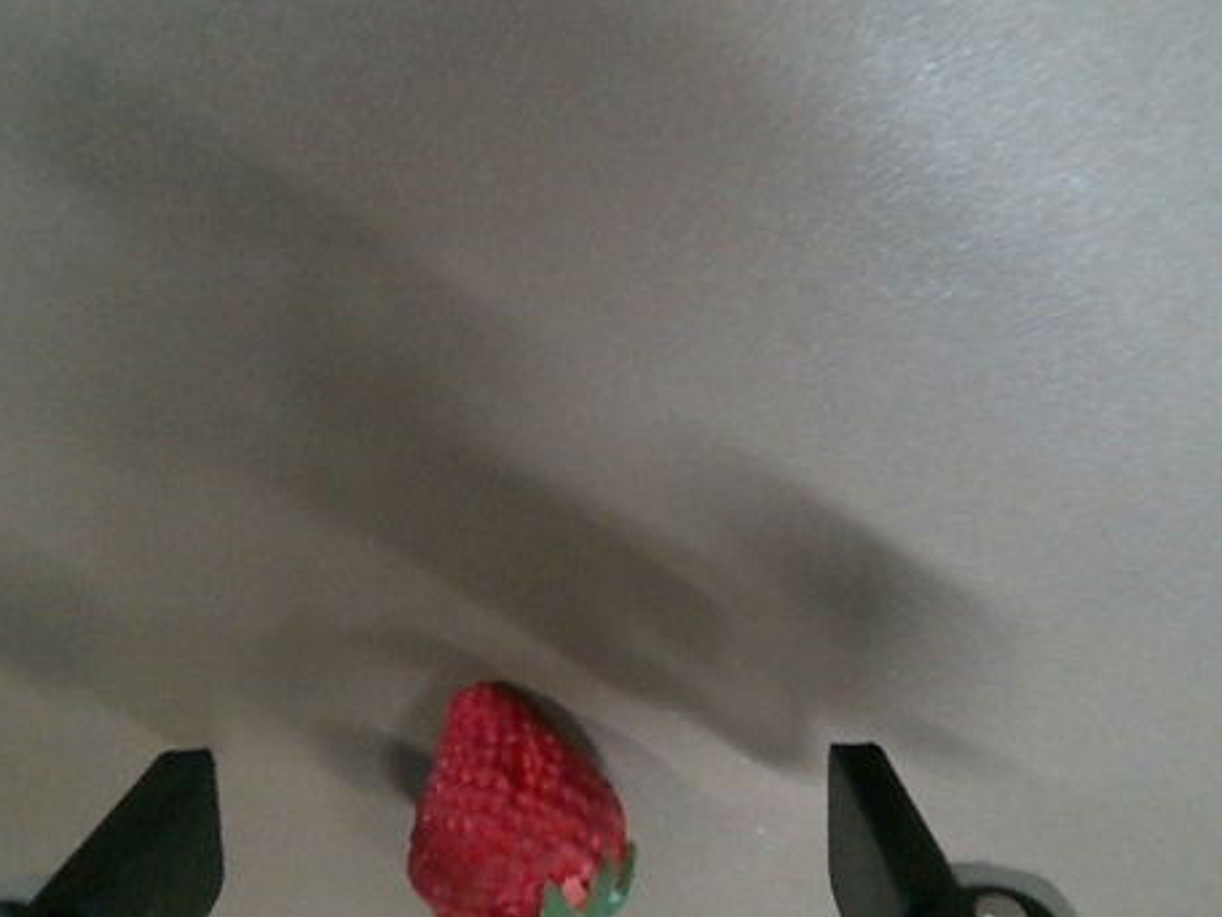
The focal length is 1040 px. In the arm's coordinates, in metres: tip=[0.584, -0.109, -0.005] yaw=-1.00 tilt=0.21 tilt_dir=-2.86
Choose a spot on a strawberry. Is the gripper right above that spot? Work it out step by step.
Strawberry: pixel (518, 848)
Going straight down, the gripper lands at: (525, 762)
Offset right in the image ≈ 0.001 m
Offset up in the image ≈ 0.004 m
Image right, in the arm's axes = (cos(yaw), sin(yaw)) = (cos(-1.00), sin(-1.00)) = (0.540, -0.841)
Image up, in the arm's axes = (-sin(yaw), cos(yaw)) = (0.841, 0.540)
Move = offset right × image right + offset up × image up = 0.001 × (0.540, -0.841) + 0.004 × (0.841, 0.540) = (0.004, 0.001) m
New position = tip + move = (0.584, -0.109) + (0.004, 0.001) = (0.588, -0.108) m
Length of the move = √(0.004² + 0.001²) = 0.004 m
Lined up (within 0.02 m)? 0.004 < 0.02, so yes
